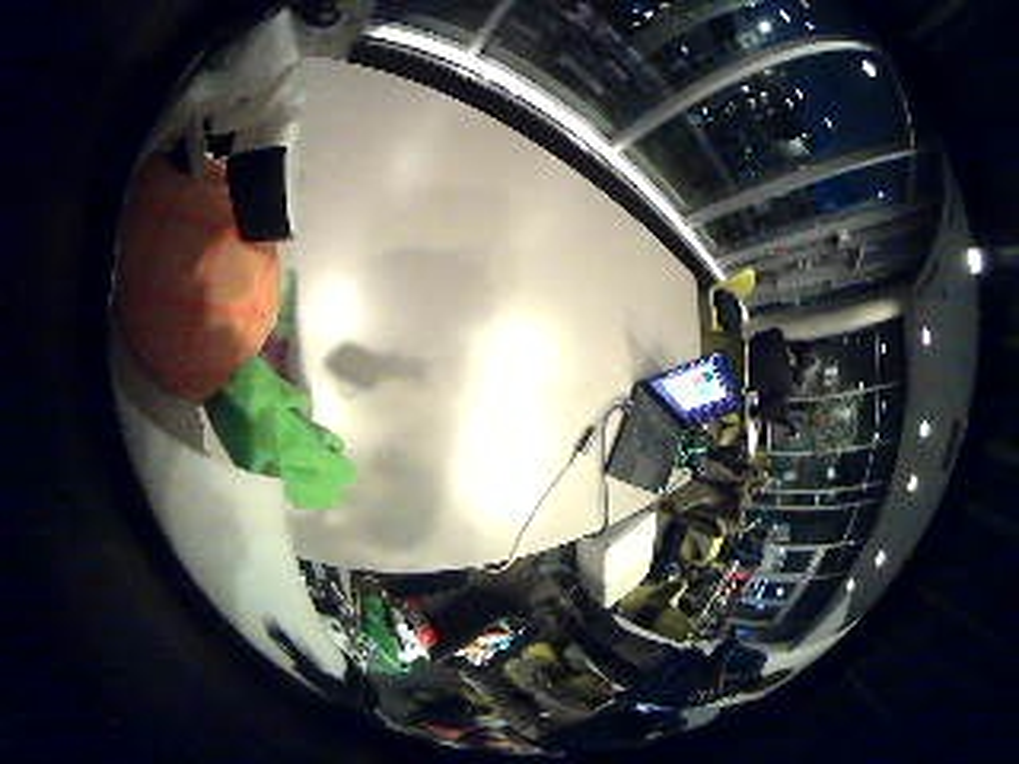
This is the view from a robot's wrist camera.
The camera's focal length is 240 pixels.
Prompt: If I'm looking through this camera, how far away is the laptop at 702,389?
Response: The laptop at 702,389 is at a depth of 56.4 centimetres.

